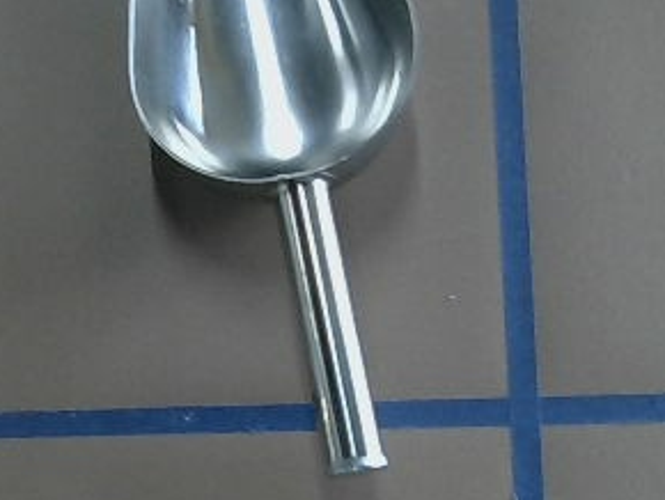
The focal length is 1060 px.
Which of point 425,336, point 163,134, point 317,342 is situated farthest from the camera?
point 425,336

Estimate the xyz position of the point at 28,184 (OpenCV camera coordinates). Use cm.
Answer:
(-11.5, -2.5, 39.6)

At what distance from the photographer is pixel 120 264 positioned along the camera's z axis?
389 millimetres

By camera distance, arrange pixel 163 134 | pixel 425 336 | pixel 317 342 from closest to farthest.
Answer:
pixel 317 342, pixel 163 134, pixel 425 336

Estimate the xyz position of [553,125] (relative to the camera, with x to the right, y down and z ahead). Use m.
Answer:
(0.078, -0.044, 0.393)

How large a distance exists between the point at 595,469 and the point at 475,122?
0.128m

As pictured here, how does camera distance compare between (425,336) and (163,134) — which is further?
(425,336)

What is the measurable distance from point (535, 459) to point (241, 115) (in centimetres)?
15.6

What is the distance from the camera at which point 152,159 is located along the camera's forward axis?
1.301ft

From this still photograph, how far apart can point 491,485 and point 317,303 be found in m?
0.095

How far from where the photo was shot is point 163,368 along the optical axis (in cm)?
38.2

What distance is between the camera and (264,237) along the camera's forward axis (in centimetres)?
38.9

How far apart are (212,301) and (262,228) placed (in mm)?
33

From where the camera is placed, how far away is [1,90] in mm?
403

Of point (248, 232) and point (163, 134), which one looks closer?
point (163, 134)

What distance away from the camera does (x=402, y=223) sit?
388 millimetres

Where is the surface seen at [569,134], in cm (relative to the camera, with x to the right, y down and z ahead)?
(8.3, -4.0, 39.2)

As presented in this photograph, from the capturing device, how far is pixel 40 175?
1.301ft

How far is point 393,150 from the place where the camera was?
1.291ft

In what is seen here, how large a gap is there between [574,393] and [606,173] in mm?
78

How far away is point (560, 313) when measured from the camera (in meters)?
0.381

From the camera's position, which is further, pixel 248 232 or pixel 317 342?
pixel 248 232

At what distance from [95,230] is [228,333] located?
0.064m
